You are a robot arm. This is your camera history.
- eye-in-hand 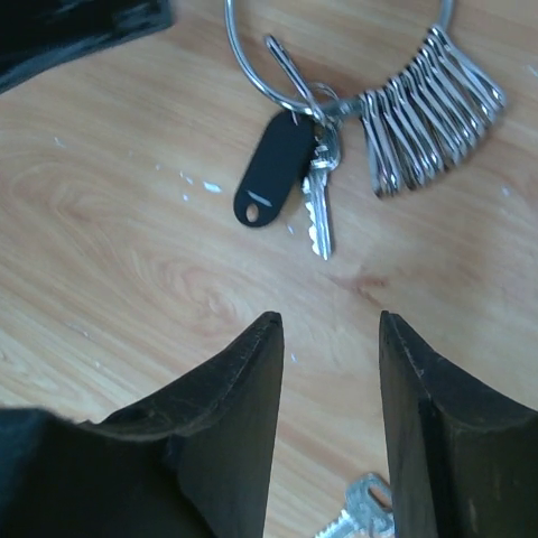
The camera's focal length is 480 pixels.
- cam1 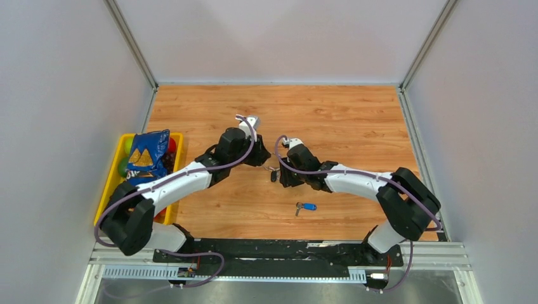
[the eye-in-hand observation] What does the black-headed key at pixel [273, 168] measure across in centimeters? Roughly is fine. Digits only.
2
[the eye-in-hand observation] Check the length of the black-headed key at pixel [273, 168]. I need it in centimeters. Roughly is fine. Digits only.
5
